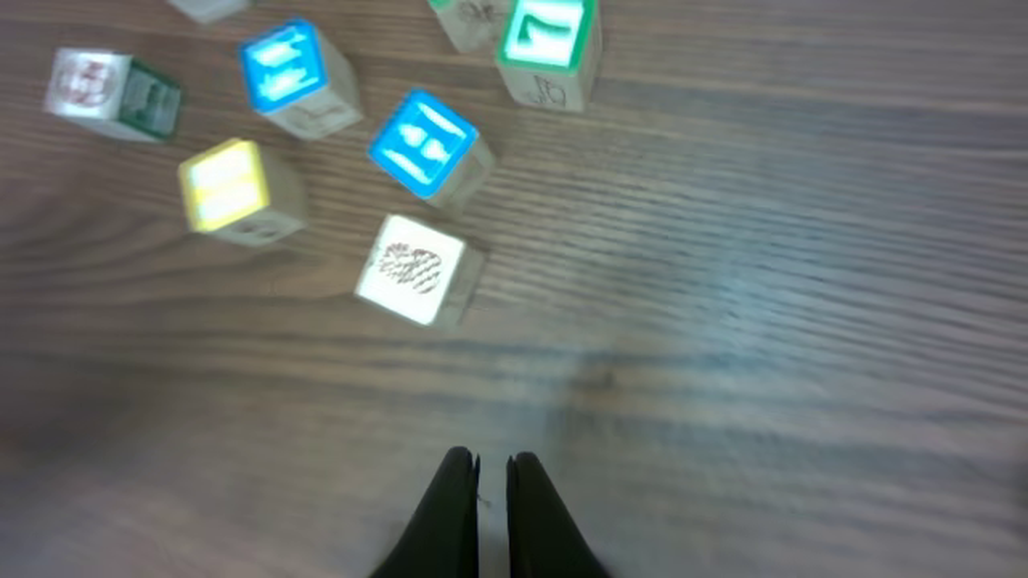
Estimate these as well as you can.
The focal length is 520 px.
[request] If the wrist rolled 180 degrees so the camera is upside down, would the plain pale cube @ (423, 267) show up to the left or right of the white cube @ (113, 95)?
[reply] left
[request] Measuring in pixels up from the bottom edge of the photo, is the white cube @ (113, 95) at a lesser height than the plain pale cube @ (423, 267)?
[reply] no
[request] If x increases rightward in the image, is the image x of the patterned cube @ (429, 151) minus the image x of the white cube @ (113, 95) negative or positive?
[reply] positive
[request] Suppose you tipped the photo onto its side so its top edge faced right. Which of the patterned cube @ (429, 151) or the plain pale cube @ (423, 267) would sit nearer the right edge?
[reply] the patterned cube
